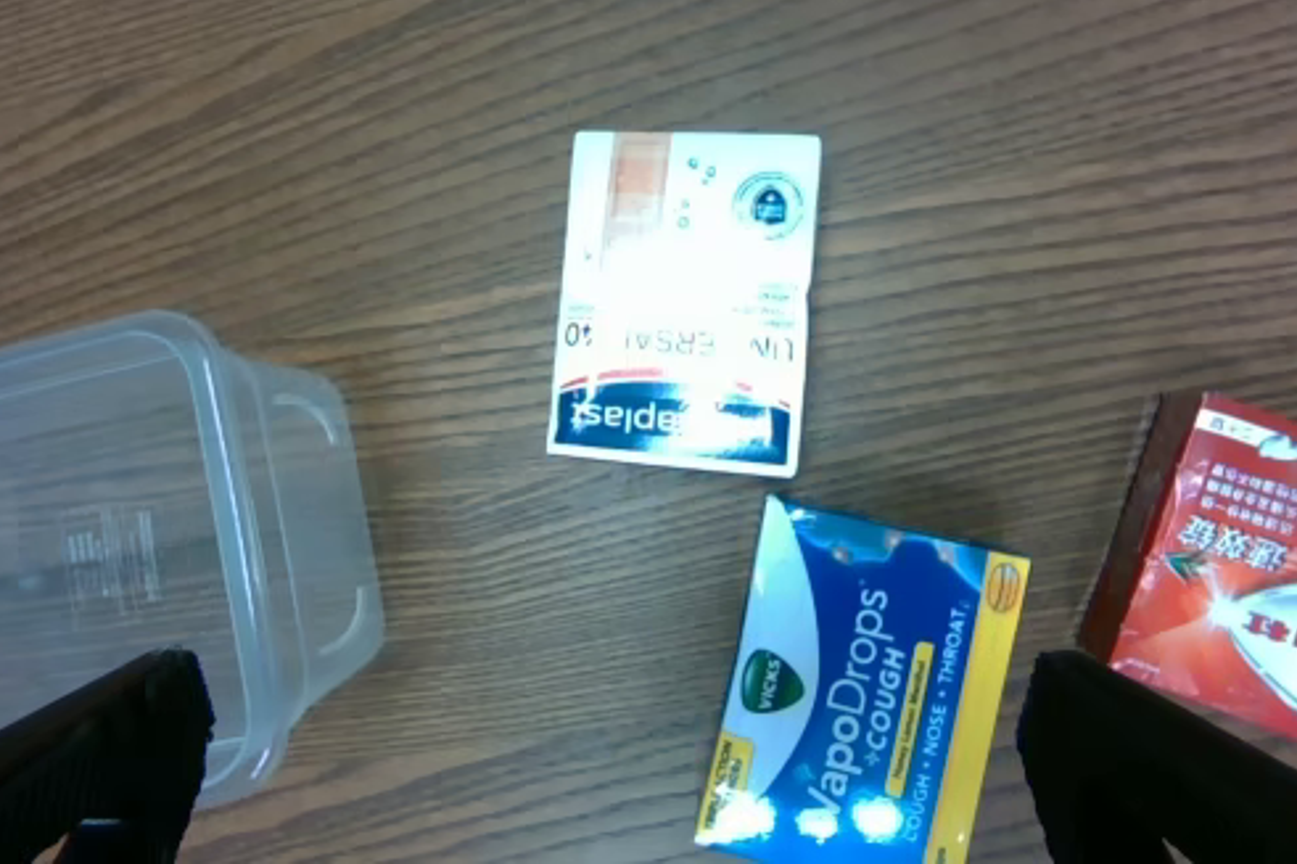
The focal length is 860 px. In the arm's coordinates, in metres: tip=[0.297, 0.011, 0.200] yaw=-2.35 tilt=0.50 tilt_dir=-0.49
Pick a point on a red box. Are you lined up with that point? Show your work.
Red box: pixel (1282, 532)
Spot straight below the gripper: (697, 511)
Error right in the image ≈ 0.169 m
Error up in the image ≈ 0.000 m
Image right, in the arm's axes = (cos(yaw), sin(yaw)) = (cos(-2.35), sin(-2.35)) = (-0.703, -0.711)
Image up, in the arm's axes = (-sin(yaw), cos(yaw)) = (0.711, -0.703)
Move = error right × image right + error up × image up = 0.169 × (-0.703, -0.711) + 0.000 × (0.711, -0.703) = (-0.119, -0.120) m
Target = tip + move = (0.297, 0.011) + (-0.119, -0.120) = (0.178, -0.109) m
Length of the move = √((-0.119)² + (-0.120)²) = 0.169 m
Lined up (within 0.02 m)? 0.169 ≥ 0.02, so no
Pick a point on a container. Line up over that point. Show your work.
Container: pixel (67, 503)
Spot straight below the gripper: (697, 511)
Error right in the image ≈ -0.257 m
Error up in the image ≈ -0.003 m
Image right, in the arm's axes = (cos(yaw), sin(yaw)) = (cos(-2.35), sin(-2.35)) = (-0.703, -0.711)
Image up, in the arm's axes = (-sin(yaw), cos(yaw)) = (0.711, -0.703)
Move = error right × image right + error up × image up = -0.257 × (-0.703, -0.711) + (-0.003) × (0.711, -0.703) = (0.179, 0.185) m
Target = tip + move = (0.297, 0.011) + (0.179, 0.185) = (0.476, 0.196) m
Length of the move = √(0.179² + 0.185²) = 0.257 m
Lined up to begin with (within 0.02 m)? 0.257 ≥ 0.02, so no
